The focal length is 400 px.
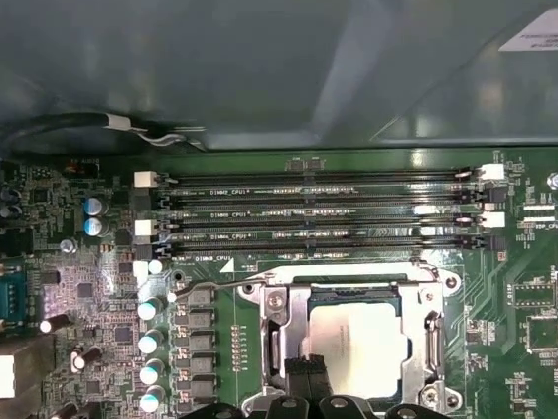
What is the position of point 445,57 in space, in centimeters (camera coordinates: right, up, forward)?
(3.7, 3.4, 8.7)

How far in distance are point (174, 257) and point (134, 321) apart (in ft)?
0.114

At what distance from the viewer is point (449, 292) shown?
0.181 meters

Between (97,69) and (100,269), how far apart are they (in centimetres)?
11.1

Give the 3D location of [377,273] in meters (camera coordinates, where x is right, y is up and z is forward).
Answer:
(0.045, -0.029, 0.179)

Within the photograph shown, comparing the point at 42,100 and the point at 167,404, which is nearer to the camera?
the point at 42,100

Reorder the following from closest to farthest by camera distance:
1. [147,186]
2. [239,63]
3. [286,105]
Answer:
[239,63] → [286,105] → [147,186]

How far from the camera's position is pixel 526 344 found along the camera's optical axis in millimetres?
182

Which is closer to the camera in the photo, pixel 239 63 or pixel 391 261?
pixel 239 63

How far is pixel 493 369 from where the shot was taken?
18.1 cm

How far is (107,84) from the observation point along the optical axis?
0.348ft

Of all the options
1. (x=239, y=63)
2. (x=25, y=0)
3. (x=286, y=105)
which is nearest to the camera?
(x=25, y=0)

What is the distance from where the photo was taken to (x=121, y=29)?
77 millimetres

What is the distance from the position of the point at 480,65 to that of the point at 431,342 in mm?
128

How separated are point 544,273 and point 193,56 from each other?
0.184 m

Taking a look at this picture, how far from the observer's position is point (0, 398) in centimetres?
15.3

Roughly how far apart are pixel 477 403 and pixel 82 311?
0.620 feet

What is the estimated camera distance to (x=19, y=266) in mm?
179

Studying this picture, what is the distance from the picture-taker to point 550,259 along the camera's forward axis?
0.183 meters

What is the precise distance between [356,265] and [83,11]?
0.470 feet

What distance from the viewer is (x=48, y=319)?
16.9 cm

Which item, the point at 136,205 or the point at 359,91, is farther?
the point at 136,205

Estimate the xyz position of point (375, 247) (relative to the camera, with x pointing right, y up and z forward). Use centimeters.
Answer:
(4.4, -1.8, 18.0)
